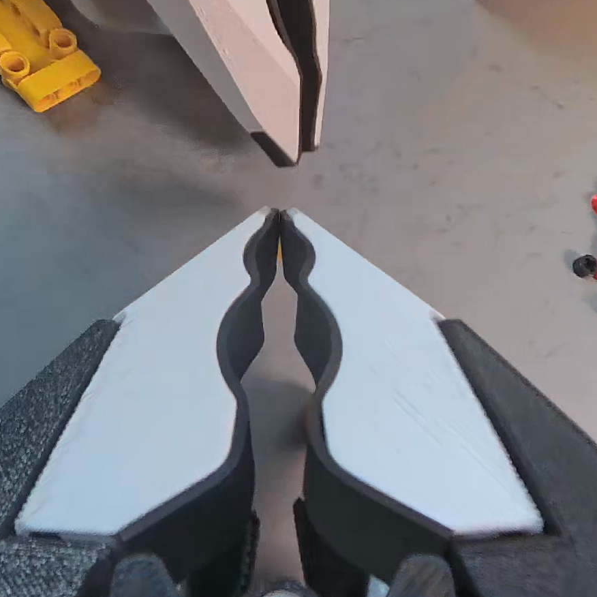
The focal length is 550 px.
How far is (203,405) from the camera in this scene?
80 millimetres

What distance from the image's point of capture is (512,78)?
201mm

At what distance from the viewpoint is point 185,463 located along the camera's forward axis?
2.83 inches

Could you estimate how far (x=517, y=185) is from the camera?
190mm

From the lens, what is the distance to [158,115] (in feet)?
0.537

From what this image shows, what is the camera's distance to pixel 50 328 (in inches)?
5.65

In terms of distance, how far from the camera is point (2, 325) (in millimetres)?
141

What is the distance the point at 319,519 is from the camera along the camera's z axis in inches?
3.15

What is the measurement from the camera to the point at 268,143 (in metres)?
0.144
